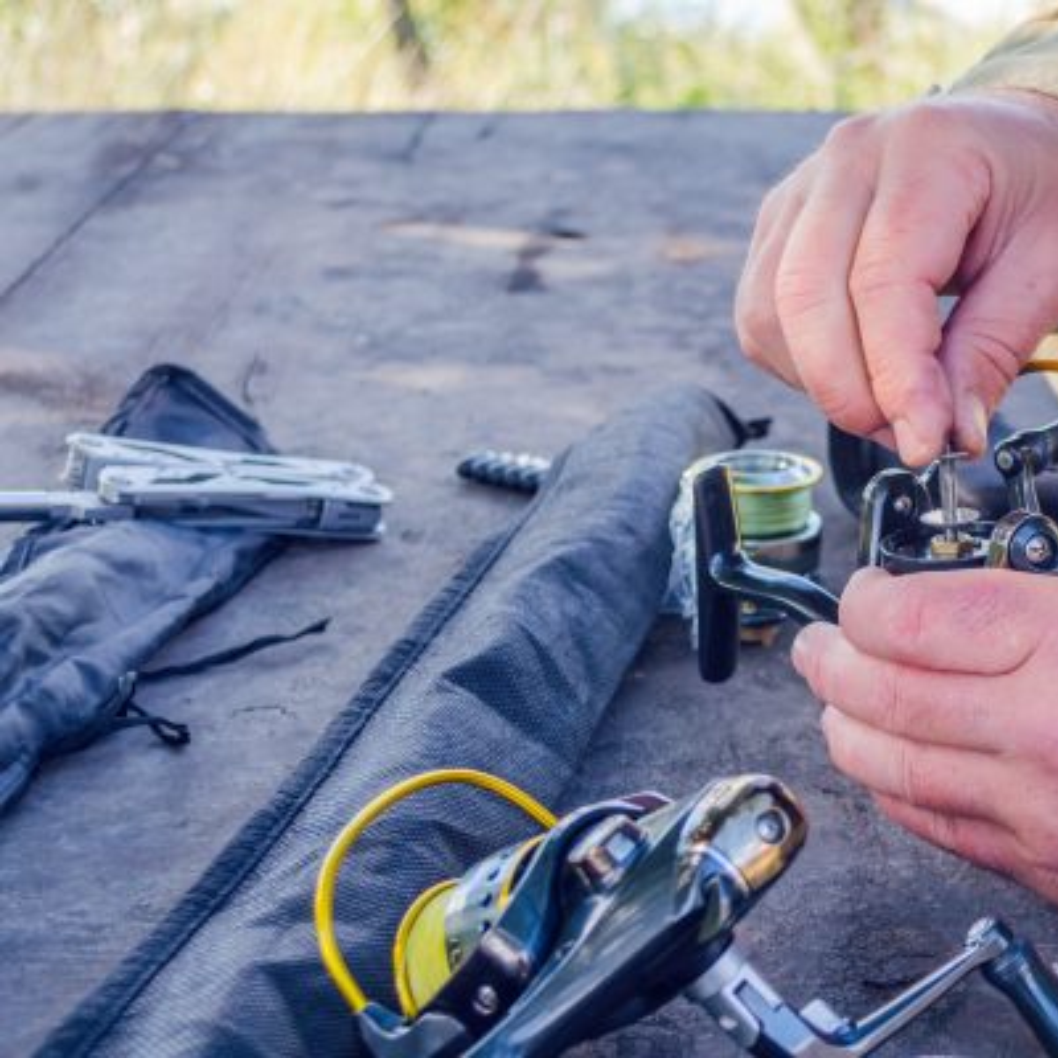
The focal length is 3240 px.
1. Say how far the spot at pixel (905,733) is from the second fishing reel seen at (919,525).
Approximately 0.086 m.
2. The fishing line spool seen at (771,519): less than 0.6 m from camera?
No.
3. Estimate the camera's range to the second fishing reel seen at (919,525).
Approximately 0.876 m.
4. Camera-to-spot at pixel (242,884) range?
Approximately 0.800 m.
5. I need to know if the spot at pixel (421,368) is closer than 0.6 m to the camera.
No.
